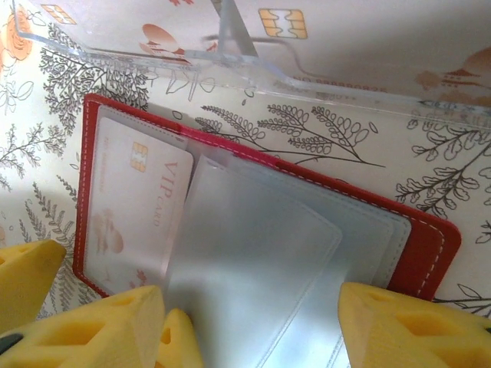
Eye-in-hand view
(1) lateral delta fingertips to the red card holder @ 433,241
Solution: 5.2 centimeters right
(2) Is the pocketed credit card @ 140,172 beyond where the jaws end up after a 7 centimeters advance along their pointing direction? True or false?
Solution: false
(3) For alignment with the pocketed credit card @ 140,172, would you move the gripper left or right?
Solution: left
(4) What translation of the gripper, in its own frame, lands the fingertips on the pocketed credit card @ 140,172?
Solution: 4.8 centimeters left / 2.0 centimeters up / 5.2 centimeters forward
